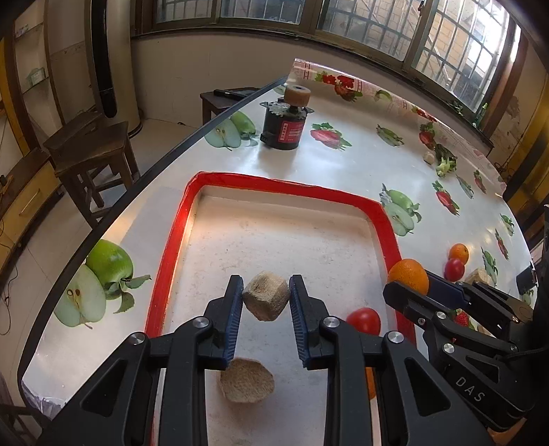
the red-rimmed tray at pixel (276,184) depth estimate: 208 millimeters
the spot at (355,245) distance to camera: 216 millimeters
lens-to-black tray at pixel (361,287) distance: not in frame
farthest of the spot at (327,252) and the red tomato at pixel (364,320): the spot at (327,252)
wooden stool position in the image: (91,150)
